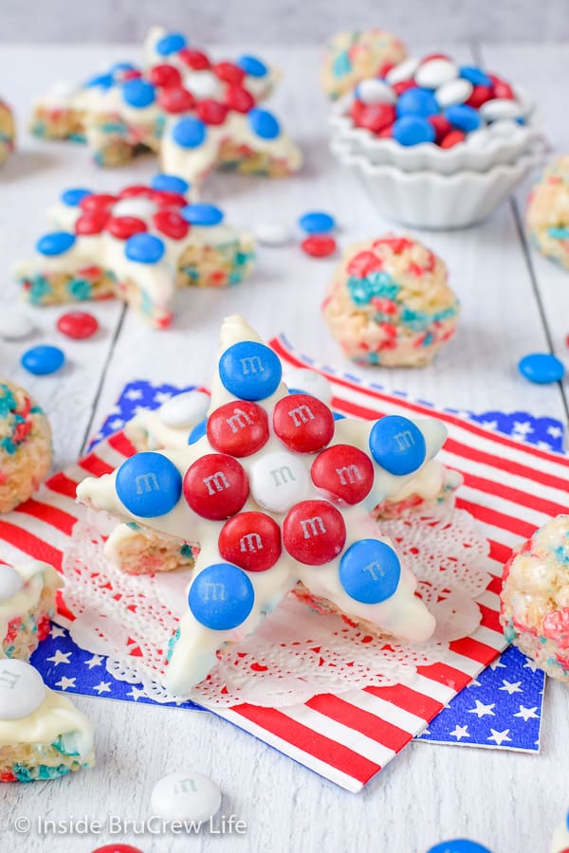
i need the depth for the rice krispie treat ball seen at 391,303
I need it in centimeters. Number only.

45.9

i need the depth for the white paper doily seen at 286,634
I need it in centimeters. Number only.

38.5

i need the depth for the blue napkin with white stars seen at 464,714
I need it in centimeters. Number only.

36.9

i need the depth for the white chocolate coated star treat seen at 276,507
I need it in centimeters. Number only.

36.8

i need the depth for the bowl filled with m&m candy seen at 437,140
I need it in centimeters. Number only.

51.7

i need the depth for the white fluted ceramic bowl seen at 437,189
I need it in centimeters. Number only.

51.8

